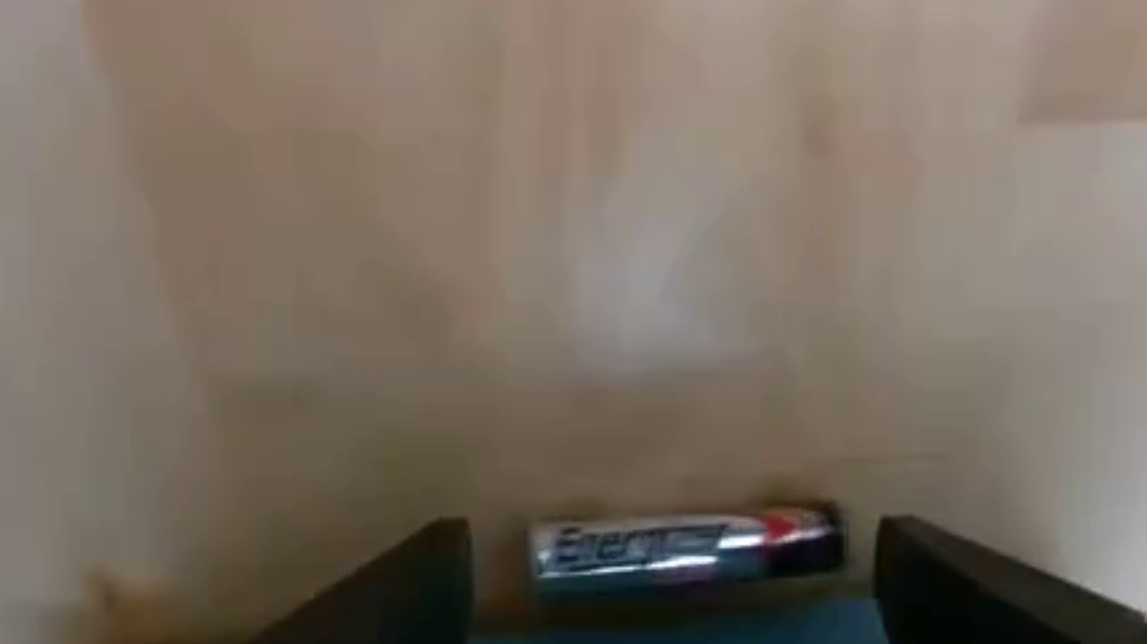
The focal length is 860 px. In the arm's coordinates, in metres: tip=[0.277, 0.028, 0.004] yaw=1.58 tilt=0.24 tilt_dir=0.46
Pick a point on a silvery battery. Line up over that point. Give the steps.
Silvery battery: pixel (677, 549)
Where the gripper would land: (664, 488)
Error right in the image: about 0.002 m
Error up in the image: about -0.006 m
Image right, in the arm's axes = (cos(yaw), sin(yaw)) = (cos(1.58), sin(1.58)) = (-0.009, 1.000)
Image up, in the arm's axes = (-sin(yaw), cos(yaw)) = (-1.000, -0.009)
Move = error right * image right + error up * image up = 0.002 * (-0.009, 1.000) + (-0.006) * (-1.000, -0.009) = (0.006, 0.002) m
Goal = tip + move = (0.277, 0.028) + (0.006, 0.002) = (0.283, 0.030) m
Distance to move = sqrt(0.006^2 + 0.002^2) = 0.006 m
Lined up to begin with (within 0.02 m)? 0.006 < 0.02, so yes
